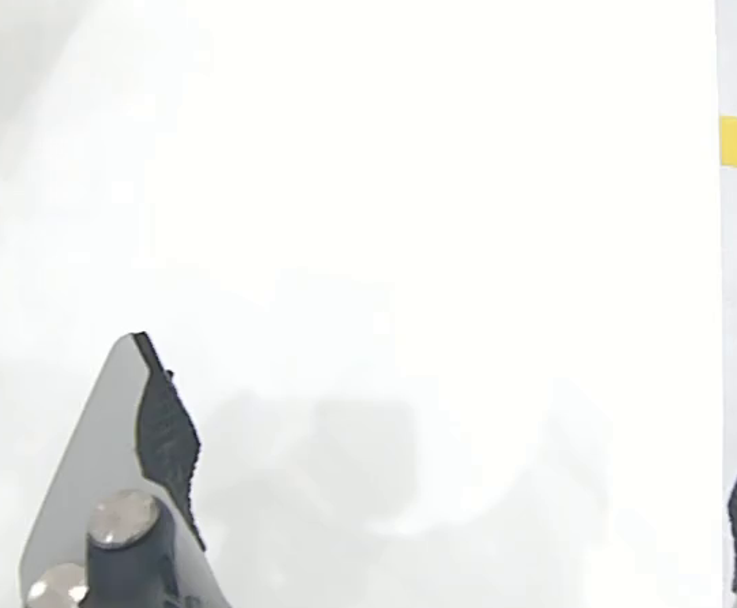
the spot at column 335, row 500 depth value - 22 cm.
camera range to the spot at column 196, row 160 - 27 cm.
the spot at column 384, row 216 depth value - 26 cm.
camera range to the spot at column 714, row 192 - 25 cm.
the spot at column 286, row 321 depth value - 25 cm.
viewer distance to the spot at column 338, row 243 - 25 cm.
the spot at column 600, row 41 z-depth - 28 cm.
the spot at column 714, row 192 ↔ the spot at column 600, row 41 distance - 9 cm.
